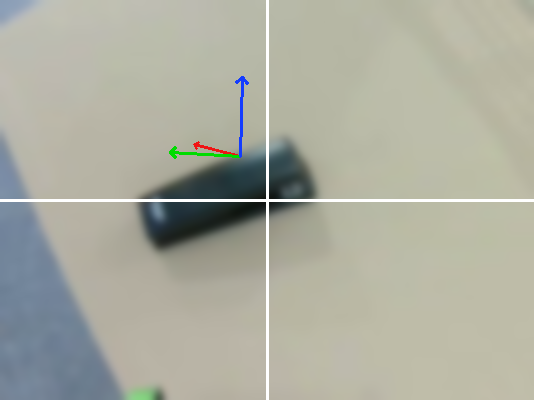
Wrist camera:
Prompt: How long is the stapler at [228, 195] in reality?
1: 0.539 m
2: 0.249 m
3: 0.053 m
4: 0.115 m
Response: 4

